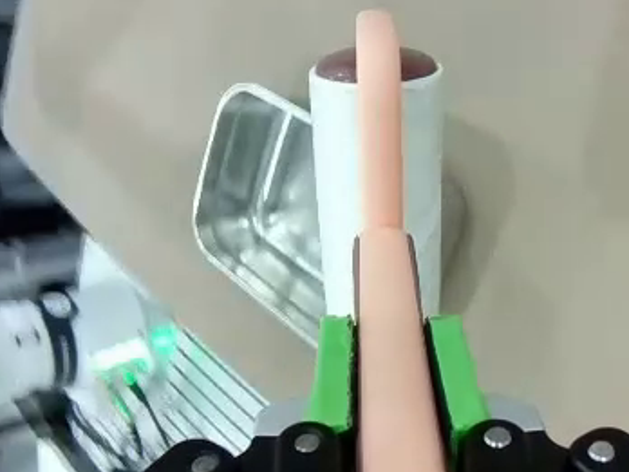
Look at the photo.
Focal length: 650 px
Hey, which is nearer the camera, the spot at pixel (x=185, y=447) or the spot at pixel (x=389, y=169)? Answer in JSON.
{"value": "spot at pixel (x=185, y=447)"}
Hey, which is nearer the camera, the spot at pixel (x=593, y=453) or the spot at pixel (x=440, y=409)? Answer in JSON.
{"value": "spot at pixel (x=593, y=453)"}
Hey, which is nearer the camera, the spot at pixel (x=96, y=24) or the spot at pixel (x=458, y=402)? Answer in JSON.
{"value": "spot at pixel (x=458, y=402)"}
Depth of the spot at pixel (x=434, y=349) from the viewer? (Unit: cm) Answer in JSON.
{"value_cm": 13}
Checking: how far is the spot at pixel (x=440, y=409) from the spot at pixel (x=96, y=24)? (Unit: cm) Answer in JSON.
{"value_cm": 63}
